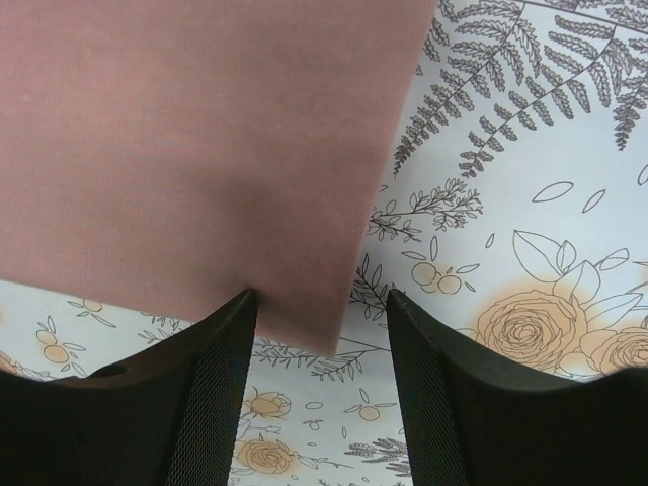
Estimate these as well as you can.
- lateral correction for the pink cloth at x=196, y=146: left
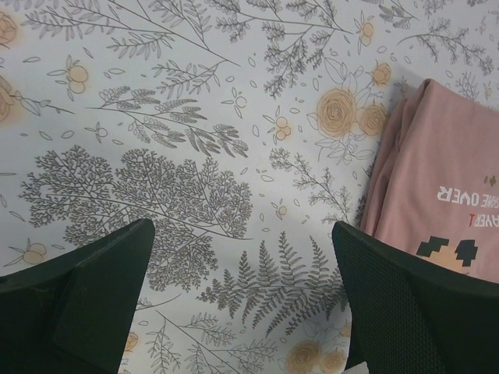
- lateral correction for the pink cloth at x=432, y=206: right
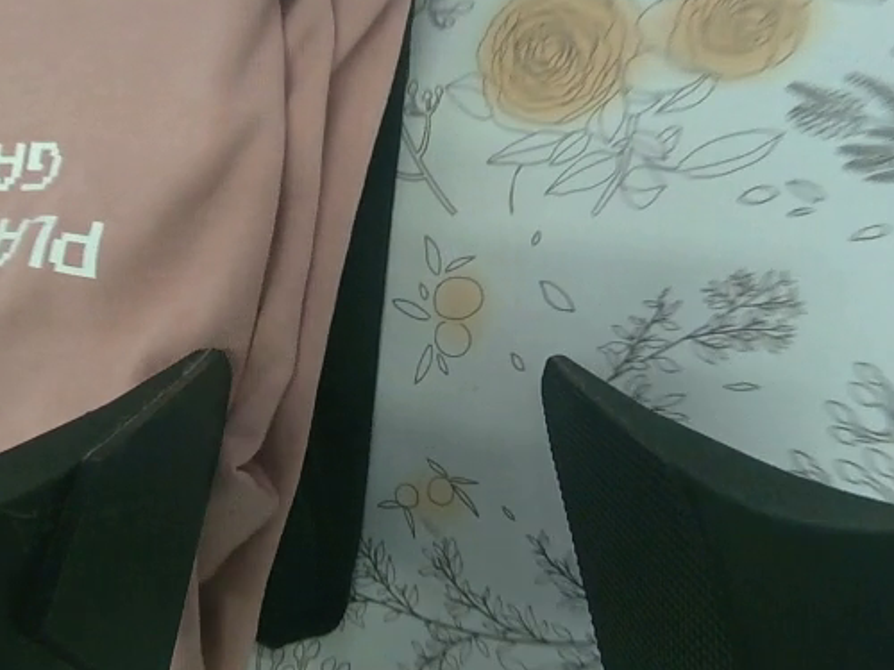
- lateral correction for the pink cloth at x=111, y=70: left
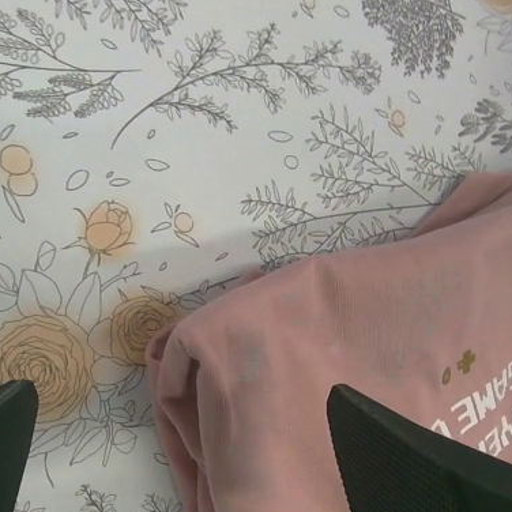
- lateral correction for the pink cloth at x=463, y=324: right
